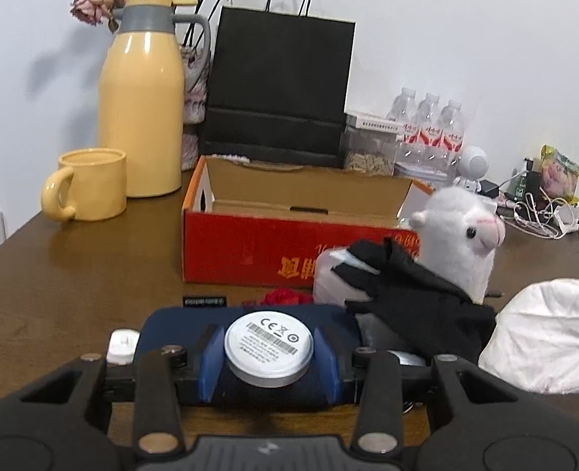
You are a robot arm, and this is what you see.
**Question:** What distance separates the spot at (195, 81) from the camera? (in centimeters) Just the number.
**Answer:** 62.3

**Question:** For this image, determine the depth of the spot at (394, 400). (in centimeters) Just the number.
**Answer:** 7.5

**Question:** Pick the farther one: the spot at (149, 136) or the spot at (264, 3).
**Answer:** spot at (264, 3)

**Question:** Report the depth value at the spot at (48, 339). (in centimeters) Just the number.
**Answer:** 22.8

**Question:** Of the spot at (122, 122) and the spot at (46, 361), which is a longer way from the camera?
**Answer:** spot at (122, 122)

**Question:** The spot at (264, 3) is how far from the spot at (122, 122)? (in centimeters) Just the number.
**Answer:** 42.2

